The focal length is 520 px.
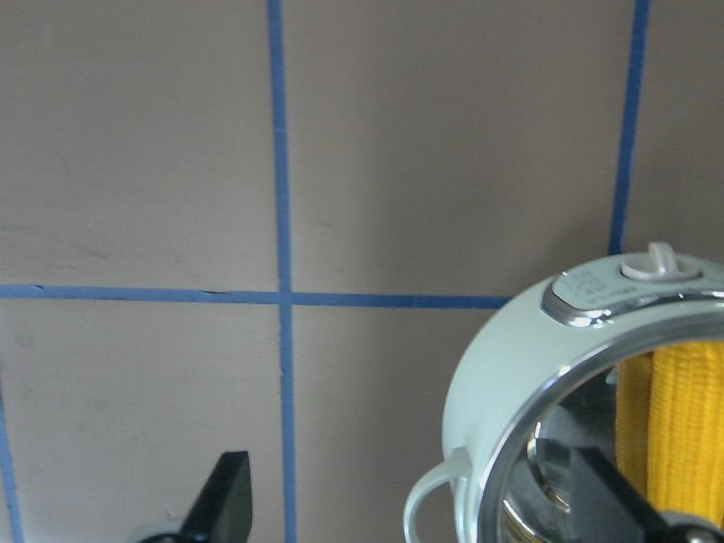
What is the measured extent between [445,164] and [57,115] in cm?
28.6

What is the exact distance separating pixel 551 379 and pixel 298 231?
210 millimetres

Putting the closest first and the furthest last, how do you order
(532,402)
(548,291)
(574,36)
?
(532,402) < (548,291) < (574,36)

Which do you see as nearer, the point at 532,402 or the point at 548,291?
the point at 532,402

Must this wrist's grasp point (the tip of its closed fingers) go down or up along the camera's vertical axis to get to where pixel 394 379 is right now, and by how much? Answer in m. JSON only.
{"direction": "down", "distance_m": 0.028}

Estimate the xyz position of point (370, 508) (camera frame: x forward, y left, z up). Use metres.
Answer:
(0.441, -0.003, -0.201)

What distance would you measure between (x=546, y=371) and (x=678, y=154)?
207mm

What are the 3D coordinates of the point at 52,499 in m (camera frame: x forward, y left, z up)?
(0.453, 0.274, -0.200)

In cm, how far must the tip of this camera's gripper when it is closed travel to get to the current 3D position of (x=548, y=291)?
20.6

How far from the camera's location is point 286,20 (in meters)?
0.362

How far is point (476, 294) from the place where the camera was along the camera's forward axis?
39.8 cm

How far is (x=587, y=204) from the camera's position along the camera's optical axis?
380 millimetres

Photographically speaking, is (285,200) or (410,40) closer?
(410,40)

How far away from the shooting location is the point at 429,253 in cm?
39.3

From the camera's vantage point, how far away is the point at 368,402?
420 mm

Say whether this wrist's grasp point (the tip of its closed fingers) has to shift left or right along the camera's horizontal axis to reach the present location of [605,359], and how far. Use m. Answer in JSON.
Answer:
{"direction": "right", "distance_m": 0.109}

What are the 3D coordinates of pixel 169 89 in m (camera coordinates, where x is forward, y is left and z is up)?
(0.375, 0.142, 0.130)

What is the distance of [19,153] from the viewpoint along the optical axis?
390 millimetres

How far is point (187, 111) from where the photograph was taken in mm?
378

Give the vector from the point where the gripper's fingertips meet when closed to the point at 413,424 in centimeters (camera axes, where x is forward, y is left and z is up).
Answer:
(26.2, -2.6, -6.6)

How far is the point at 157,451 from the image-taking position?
0.439m

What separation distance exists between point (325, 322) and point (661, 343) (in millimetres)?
231

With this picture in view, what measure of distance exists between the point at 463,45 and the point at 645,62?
4.93 inches

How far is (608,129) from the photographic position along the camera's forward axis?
368 mm

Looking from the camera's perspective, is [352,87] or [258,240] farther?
[258,240]

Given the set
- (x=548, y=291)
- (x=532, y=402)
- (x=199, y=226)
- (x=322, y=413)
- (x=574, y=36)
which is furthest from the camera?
(x=322, y=413)

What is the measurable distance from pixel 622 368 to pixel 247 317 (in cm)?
27.6
